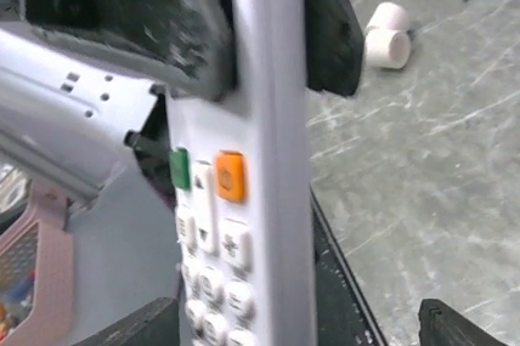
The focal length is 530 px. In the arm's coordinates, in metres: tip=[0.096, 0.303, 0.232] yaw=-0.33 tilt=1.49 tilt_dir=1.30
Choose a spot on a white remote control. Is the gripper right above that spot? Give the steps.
White remote control: at (241, 158)
Where the gripper would land: (296, 307)
Offset right in the image ≈ 0.025 m (measured parallel to the ground, though from here the point appears left of the landing spot)
Offset up in the image ≈ 0.003 m
Image right, in the arm's axes = (cos(yaw), sin(yaw)) = (cos(-0.33), sin(-0.33)) = (0.946, -0.324)
Image up, in the arm's axes = (-sin(yaw), cos(yaw)) = (0.324, 0.946)
Move = offset right × image right + offset up × image up = 0.025 × (0.946, -0.324) + 0.003 × (0.324, 0.946) = (0.025, -0.005) m
Target = tip + move = (0.096, 0.303) + (0.025, -0.005) = (0.121, 0.298) m
Length of the move = √(0.025² + (-0.005)²) = 0.025 m
Lined up (within 0.02 m)? 0.025 ≥ 0.02, so no
